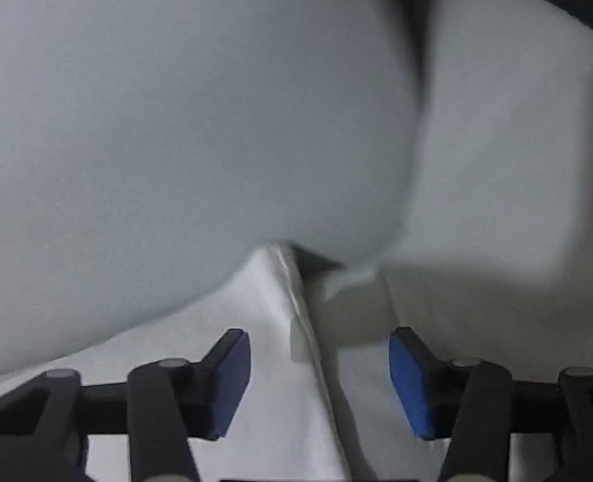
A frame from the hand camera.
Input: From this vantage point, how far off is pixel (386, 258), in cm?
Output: 20.3
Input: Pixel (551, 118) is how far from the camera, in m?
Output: 0.133
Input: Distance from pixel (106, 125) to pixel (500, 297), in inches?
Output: 6.3
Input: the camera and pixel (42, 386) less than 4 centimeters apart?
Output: Nope
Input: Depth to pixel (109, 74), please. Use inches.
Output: 7.3
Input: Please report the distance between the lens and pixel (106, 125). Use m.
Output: 0.195
